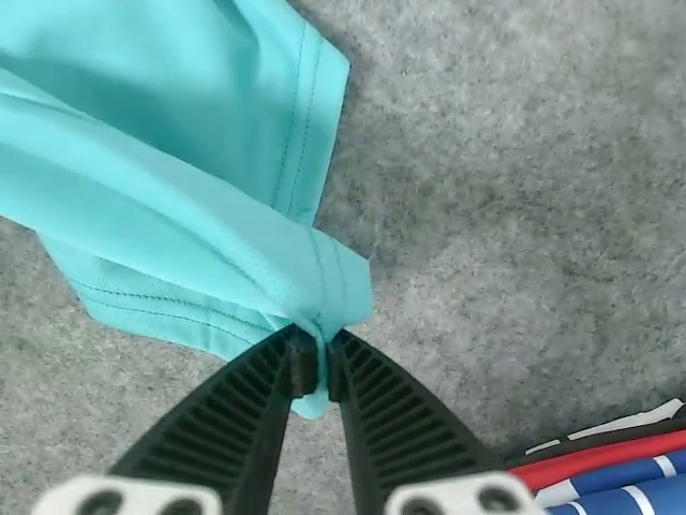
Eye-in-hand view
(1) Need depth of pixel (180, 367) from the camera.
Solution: around 227 mm
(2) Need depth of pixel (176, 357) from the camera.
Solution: around 226 mm
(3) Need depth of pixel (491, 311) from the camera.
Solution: around 224 mm
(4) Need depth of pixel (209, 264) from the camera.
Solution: around 154 mm
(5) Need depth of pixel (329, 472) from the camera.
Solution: around 247 mm
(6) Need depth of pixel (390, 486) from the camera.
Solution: around 79 mm
